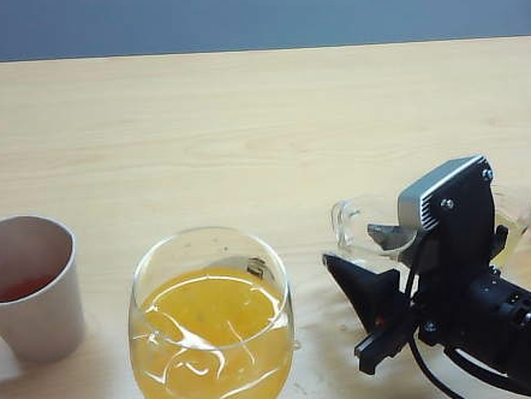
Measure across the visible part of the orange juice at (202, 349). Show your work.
True span ≈ 7.2 cm
Opposite edges: (131, 349), (291, 349)
Span in pixels = 291 − 131 = 160 px
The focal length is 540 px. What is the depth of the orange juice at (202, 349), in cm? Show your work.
Depth = focal length × true span / span in pixels = 540 × 7.2 / 160 = 24.3 cm
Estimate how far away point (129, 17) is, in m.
1.676
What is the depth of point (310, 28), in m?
1.913
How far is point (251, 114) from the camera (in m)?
0.638
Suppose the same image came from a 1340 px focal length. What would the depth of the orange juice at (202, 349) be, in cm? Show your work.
Depth = focal length × true span / span in pixels = 1340 × 7.2 / 160 = 60.3 cm
